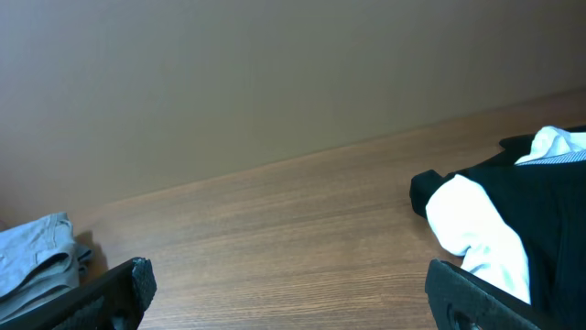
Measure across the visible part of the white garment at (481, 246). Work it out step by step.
Actual size ≈ 5.3 cm
Endpoints: (463, 260), (509, 226)
Apparent size = √((509 − 463)² + (260 − 226)²) = 57 px
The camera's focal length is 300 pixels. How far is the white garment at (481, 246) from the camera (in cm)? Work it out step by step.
Depth = focal length × actual size ÷ apparent size = 300 × 5.3 ÷ 57 = 27.9 cm
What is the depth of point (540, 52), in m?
0.494
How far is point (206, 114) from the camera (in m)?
0.618
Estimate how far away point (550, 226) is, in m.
0.283
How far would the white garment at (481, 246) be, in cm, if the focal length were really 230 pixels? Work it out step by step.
Depth = focal length × actual size ÷ apparent size = 230 × 5.3 ÷ 57 = 21.4 cm
